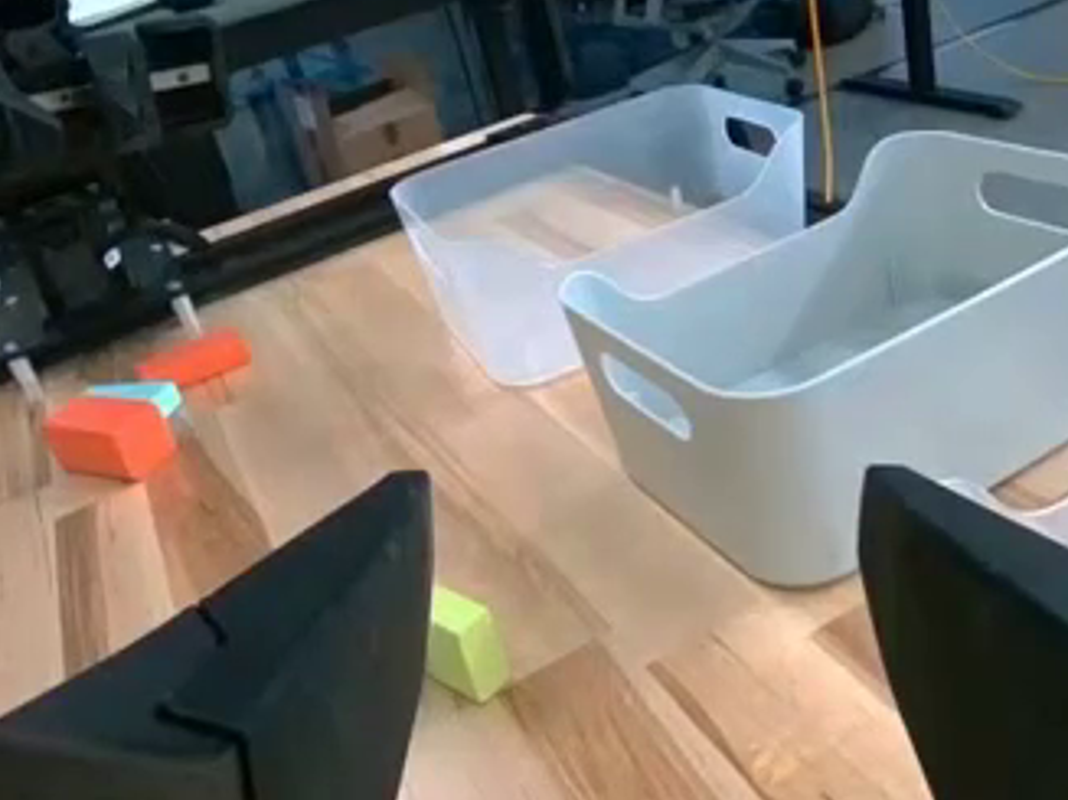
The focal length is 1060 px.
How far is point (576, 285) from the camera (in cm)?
41.5
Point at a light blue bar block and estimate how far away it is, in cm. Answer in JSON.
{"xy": [158, 393], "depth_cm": 58.5}
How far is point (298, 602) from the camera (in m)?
0.075
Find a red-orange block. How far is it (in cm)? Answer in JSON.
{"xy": [106, 435], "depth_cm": 52.9}
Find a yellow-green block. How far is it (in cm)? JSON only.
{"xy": [468, 667], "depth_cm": 33.3}
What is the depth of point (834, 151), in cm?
330.8
